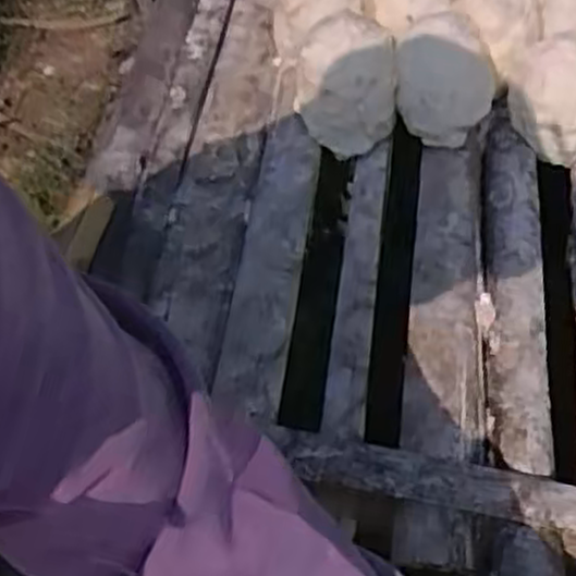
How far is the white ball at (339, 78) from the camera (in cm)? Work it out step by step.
Edge pixels: (345, 13), (345, 159)
Actual size: about 12.3 cm
Apparent size = 159 - 13 = 146 px
Focal length: about 870 px
Distance = focal length * actual size / apparent size = 870 * 12.3 / 146 = 73.3 cm
